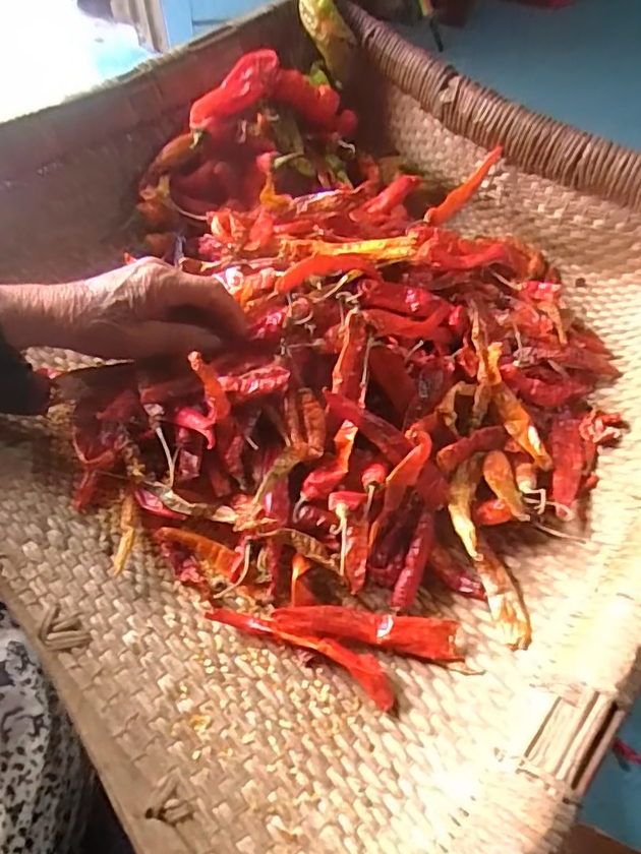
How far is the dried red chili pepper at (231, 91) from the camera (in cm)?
52.6
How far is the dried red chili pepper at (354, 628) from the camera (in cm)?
34.4
